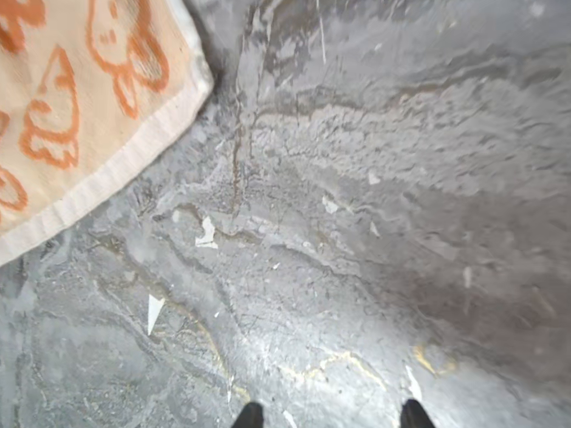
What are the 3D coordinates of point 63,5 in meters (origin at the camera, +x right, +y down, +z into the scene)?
(-0.109, -0.098, 0.200)

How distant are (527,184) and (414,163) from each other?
0.118 feet

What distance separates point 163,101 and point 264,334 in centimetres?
10.5

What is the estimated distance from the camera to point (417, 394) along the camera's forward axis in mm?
126

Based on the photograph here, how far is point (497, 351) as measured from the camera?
0.113 meters

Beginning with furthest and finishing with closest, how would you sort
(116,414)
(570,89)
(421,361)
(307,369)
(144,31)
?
(116,414)
(144,31)
(307,369)
(421,361)
(570,89)

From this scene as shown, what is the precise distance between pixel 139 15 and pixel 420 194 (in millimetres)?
144

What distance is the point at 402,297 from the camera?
0.417 feet

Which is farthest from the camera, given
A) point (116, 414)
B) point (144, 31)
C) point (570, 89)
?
point (116, 414)

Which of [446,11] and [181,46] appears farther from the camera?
[181,46]

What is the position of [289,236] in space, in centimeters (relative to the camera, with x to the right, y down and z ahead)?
(0.2, 0.8, 14.9)

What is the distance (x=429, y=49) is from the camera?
0.119 meters

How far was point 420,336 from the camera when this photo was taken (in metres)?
0.125

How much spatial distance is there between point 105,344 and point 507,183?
20.3 centimetres

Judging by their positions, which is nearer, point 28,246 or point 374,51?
point 374,51

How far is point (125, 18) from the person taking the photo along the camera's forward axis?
179mm

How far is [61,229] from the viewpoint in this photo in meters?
0.217

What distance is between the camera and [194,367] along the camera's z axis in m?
0.176

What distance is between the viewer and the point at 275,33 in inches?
5.80

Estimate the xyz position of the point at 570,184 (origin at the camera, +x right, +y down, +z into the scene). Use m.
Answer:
(0.086, -0.008, 0.100)

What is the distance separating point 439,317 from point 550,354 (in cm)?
3.5

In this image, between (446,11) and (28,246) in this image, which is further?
(28,246)

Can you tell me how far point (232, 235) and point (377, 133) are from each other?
7.4 centimetres
